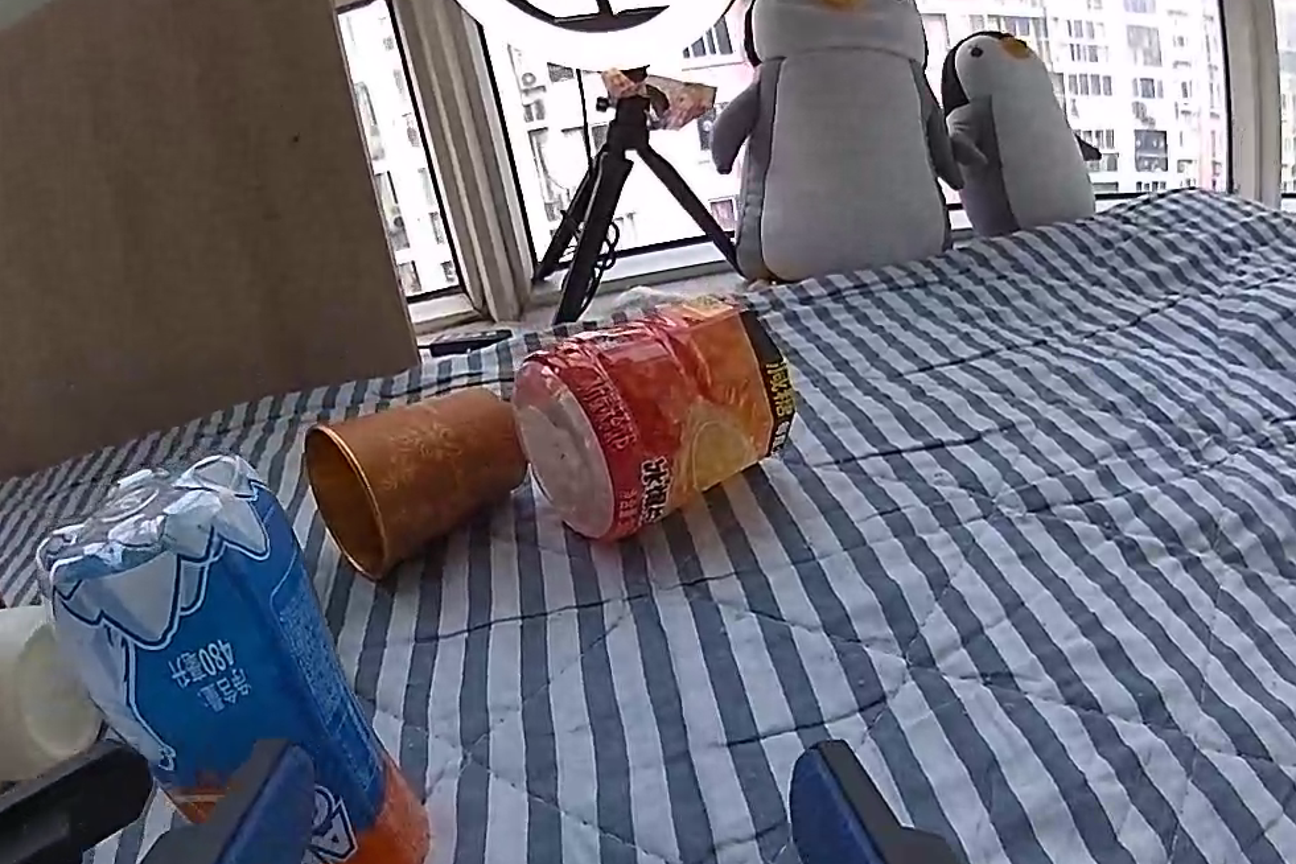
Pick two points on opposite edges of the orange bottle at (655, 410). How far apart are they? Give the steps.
Actual span ≈ 7.9 cm
Opposite edges: (614, 325), (698, 500)
Span in the image = √((698 - 614)² + (500 - 325)²) = 194 px
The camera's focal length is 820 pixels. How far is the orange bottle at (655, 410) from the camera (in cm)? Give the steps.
Distance = focal length × actual span / span in the image = 820 × 7.9 / 194 = 33.4 cm
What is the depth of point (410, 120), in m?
0.638
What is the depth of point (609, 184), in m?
0.557
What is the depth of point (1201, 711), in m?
0.187
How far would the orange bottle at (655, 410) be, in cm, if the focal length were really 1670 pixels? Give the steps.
Distance = focal length × actual span / span in the image = 1670 × 7.9 / 194 = 68.0 cm
